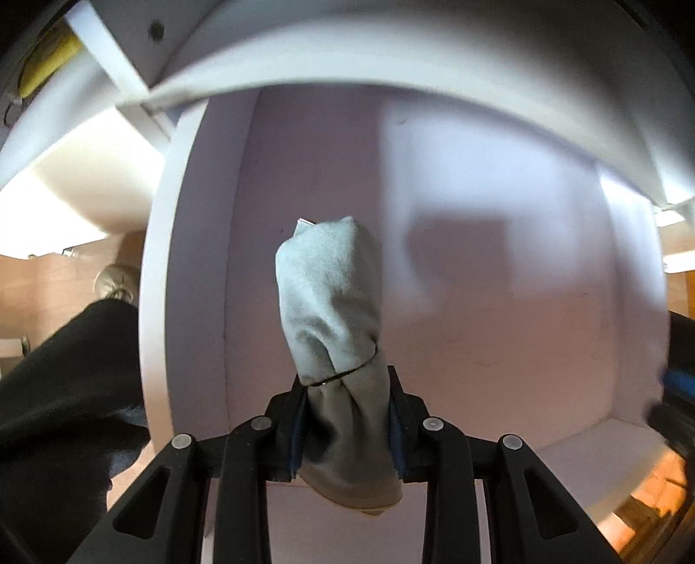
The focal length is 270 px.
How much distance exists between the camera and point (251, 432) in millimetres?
68

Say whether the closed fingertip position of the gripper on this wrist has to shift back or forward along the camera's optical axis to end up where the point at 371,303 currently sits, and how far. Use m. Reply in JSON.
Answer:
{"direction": "back", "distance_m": 0.029}

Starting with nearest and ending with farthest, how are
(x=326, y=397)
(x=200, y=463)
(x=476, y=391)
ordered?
(x=200, y=463) < (x=326, y=397) < (x=476, y=391)

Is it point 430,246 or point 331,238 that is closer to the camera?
point 331,238

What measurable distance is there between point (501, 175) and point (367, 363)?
21.3 centimetres

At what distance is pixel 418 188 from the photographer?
0.188 m

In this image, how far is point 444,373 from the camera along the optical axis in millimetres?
177

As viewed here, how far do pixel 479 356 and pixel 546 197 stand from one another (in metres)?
0.169

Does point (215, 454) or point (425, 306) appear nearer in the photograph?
point (215, 454)

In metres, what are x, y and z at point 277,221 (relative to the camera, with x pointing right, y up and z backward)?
(-0.049, 0.056, -0.183)

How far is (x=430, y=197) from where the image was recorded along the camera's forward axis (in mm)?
187

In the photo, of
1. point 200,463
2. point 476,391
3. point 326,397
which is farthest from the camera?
point 476,391

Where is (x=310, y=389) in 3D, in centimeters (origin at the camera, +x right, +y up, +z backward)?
(-1.3, -3.3, -9.3)

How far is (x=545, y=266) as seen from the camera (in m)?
0.187

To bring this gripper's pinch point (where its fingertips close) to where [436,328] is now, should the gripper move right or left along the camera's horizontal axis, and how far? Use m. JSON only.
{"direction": "right", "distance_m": 0.064}

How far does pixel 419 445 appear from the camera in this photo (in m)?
0.068

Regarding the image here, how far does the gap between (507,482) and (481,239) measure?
0.588ft

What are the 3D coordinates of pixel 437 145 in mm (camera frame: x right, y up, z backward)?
(78, 132, -192)

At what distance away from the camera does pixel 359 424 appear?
86 millimetres

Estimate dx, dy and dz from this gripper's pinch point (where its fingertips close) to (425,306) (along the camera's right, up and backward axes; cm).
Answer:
(5.6, 3.0, -5.0)

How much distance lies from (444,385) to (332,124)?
0.226m

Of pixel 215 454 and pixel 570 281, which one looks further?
pixel 570 281

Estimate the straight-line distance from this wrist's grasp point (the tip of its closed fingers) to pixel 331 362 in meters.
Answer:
0.040

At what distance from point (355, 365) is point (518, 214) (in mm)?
202

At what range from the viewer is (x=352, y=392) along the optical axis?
0.087m

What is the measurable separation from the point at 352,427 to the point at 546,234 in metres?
0.232

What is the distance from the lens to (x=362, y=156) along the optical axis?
18.9 cm
